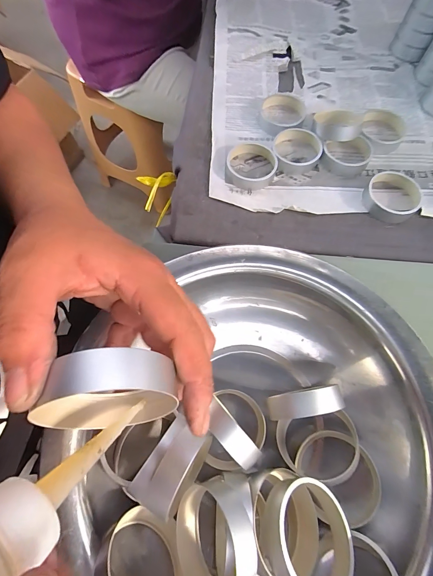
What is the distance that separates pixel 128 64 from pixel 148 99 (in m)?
0.072

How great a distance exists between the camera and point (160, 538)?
220mm

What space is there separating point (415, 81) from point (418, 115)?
7.6 centimetres

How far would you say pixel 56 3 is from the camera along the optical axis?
0.545 metres

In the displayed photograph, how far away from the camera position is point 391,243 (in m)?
0.335

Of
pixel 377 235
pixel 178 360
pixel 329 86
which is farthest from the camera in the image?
pixel 329 86

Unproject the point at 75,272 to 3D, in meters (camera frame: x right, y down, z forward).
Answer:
(-0.072, -0.008, 0.141)

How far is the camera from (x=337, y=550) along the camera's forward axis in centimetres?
20.4

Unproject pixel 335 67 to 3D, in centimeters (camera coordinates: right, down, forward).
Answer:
(18.5, -34.3, 43.1)

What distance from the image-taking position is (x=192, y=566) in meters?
0.197

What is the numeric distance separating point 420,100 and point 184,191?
0.378m

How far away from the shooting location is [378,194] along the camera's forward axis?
0.360 meters

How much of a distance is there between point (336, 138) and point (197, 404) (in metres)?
0.373

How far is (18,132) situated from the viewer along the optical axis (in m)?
0.225

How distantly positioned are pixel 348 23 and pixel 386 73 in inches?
5.08

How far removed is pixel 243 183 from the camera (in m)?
0.359

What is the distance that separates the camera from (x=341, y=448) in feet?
0.839

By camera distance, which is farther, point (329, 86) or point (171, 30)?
point (171, 30)

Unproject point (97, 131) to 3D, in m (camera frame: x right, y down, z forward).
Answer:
(-0.436, -0.575, 1.011)

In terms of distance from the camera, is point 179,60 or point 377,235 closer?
point 377,235

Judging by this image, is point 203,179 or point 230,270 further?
point 203,179

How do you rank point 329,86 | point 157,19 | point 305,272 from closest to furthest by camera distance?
point 305,272 → point 329,86 → point 157,19

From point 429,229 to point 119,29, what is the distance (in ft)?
2.271
